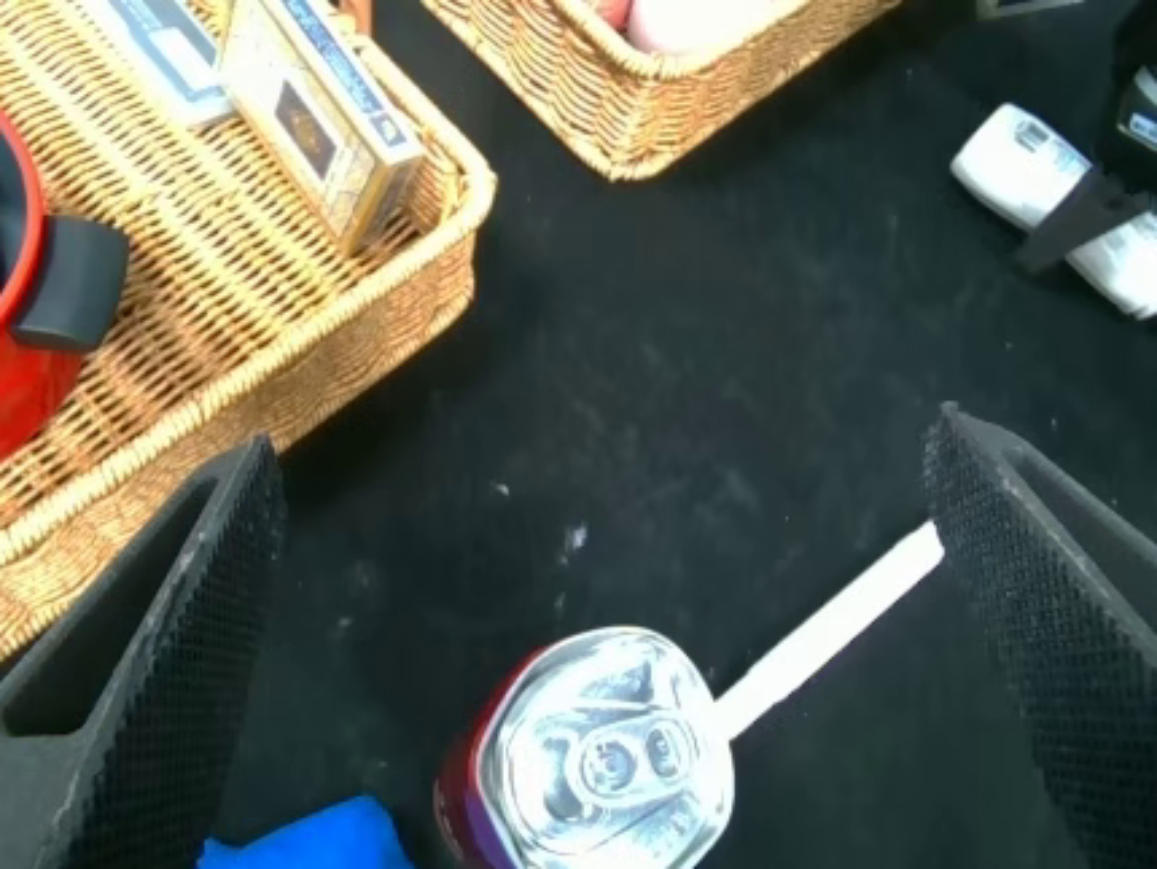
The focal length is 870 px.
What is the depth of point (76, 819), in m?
0.067
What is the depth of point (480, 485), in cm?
34.8
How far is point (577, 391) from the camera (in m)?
0.371
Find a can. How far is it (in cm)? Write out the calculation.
Pixel: (587, 776)
Endpoints: (496, 696), (704, 855)
Apparent size = sqrt((704 - 496)**2 + (855 - 696)**2) = 262 px
True size ~ 5.1 cm
Depth = focal length * true size / apparent size = 870 * 5.1 / 262 = 16.9 cm
